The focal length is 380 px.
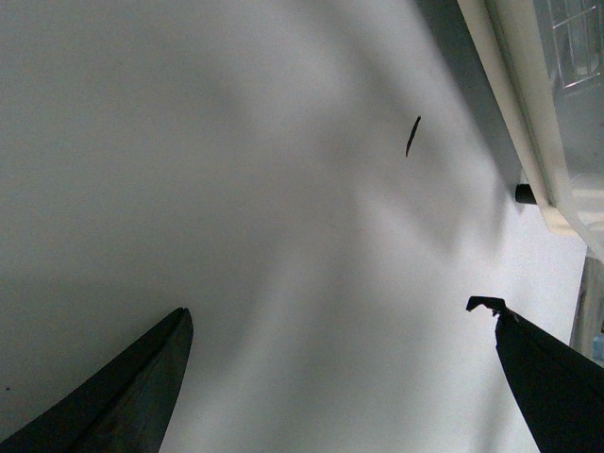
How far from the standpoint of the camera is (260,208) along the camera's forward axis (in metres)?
0.114

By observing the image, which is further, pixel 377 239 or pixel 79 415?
pixel 377 239

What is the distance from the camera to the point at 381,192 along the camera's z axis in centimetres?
16.0

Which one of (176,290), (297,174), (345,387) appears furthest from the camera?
(345,387)

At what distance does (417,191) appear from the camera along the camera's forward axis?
0.183 metres

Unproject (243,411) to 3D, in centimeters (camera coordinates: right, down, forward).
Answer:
(-1.8, 5.5, 11.5)

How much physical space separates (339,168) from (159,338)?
3.32 inches

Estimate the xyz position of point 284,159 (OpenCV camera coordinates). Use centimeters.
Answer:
(-0.5, -2.3, 11.8)

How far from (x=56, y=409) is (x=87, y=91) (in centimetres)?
6.1

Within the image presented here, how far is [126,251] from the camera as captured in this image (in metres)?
0.088

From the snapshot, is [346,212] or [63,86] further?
[346,212]

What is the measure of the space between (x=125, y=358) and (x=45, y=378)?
1.9 cm

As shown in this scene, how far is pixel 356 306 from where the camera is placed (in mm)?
155

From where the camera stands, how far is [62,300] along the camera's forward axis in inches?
3.14

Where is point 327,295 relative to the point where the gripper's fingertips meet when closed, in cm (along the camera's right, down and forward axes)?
(0.1, 0.2, 3.9)

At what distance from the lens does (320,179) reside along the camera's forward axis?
0.430 ft

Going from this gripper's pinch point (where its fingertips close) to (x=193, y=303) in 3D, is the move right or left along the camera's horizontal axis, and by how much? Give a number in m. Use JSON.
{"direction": "left", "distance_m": 0.038}

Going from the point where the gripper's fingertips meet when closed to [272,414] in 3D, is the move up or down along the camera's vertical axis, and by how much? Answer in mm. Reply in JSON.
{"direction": "down", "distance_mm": 39}

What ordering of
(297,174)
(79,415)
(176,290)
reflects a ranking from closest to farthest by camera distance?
(79,415)
(176,290)
(297,174)

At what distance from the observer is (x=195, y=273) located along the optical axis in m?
0.101

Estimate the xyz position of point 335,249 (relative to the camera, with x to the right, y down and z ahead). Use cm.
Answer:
(1.3, 0.7, 14.1)

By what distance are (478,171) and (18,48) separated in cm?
23.9

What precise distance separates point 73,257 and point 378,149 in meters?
0.116

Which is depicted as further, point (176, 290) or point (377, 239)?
point (377, 239)

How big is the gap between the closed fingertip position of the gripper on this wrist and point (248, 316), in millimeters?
29

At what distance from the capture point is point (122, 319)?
89 mm
